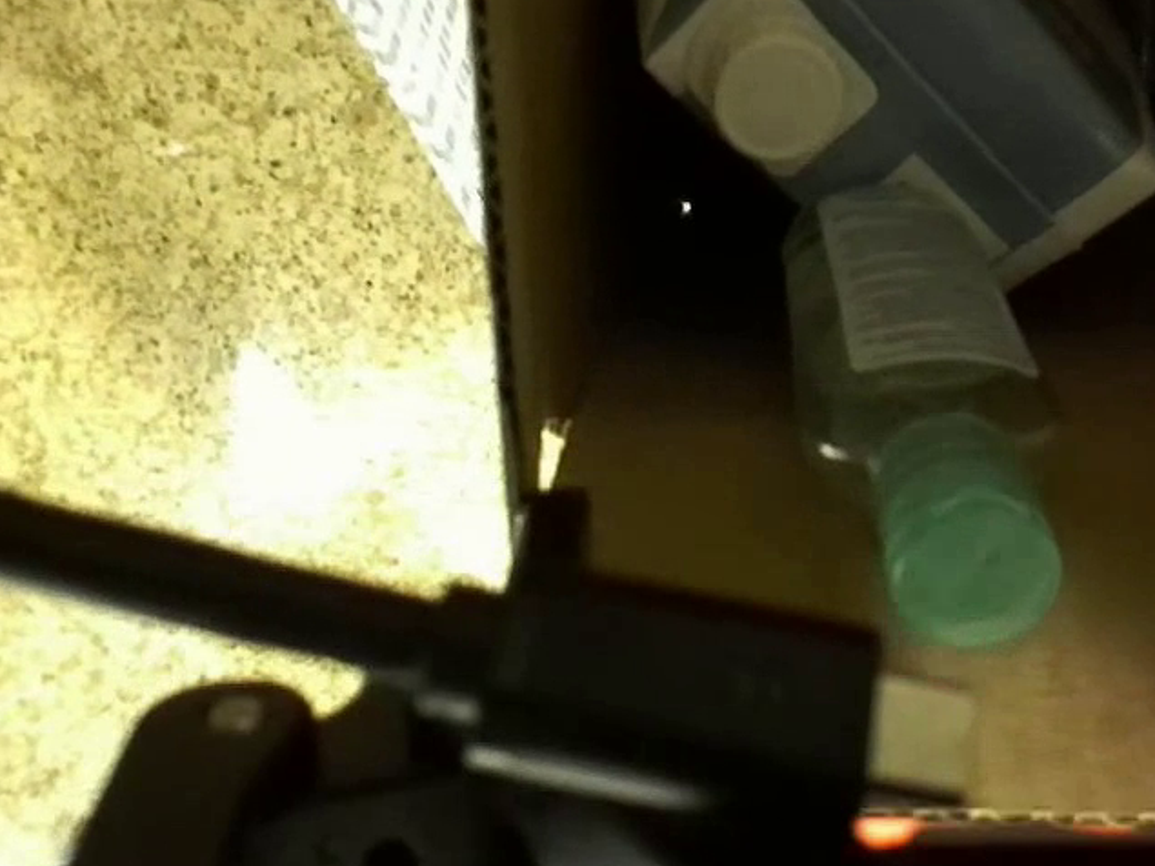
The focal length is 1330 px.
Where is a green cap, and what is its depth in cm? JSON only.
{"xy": [964, 532], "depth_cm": 17.2}
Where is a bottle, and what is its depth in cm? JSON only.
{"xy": [917, 382], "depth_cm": 19.9}
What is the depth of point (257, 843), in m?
0.099
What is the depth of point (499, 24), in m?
0.159
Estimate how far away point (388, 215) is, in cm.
48.9
